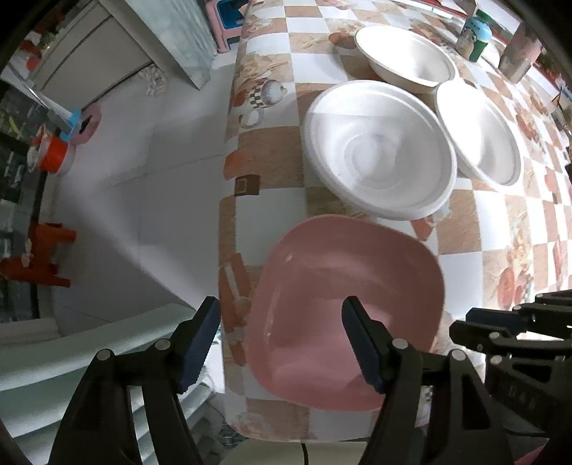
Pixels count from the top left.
(1) Need to know the nearer one: point 188,174 or point 330,141.
Solution: point 330,141
(2) Taking point 286,417 as the closer one, how much farther is point 177,202, in m? Roughly is fine.
Solution: 0.71 m
(3) Please tell me the depth of point 284,113 as seen from the camera. Give it in m. Roughly is fine.
Solution: 0.20 m
(4) Depth estimate for point 261,77, please. Give it in m. Roughly is fine.
Solution: 0.21 m
(5) Could you check if point 242,387 is closer to the camera than 0.25 m? Reply YES or NO.
Solution: YES
